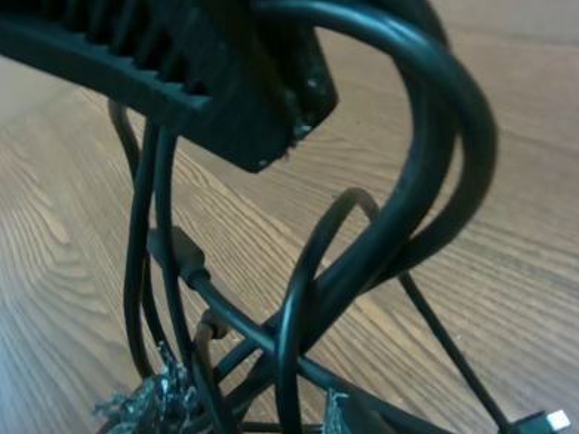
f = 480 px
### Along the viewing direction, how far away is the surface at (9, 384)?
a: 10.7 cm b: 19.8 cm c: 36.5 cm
c

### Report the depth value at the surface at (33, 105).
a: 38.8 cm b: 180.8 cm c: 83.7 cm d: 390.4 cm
c

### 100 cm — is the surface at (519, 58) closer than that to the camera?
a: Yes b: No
a

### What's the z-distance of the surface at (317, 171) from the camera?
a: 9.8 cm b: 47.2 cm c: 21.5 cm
b

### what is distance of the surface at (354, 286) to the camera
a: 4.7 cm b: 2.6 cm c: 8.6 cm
c

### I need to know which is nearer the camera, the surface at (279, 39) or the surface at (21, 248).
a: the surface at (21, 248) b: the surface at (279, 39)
b

